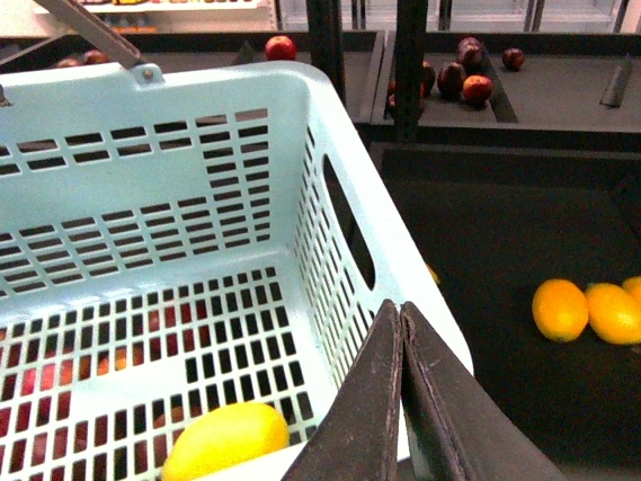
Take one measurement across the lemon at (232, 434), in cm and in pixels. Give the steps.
Actual span ≈ 7.4 cm
Endpoints: (167, 458), (283, 417)
Span in the image = √((283 - 167)² + (458 - 417)²) = 123 px
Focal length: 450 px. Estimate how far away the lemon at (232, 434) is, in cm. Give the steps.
Distance = focal length × actual span / span in the image = 450 × 7.4 / 123 = 27.1 cm
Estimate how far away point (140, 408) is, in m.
0.340
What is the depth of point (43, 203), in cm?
32.3
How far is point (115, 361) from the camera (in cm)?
36.3
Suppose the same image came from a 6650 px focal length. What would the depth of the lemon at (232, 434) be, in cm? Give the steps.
Distance = focal length × actual span / span in the image = 6650 × 7.4 / 123 = 400.1 cm
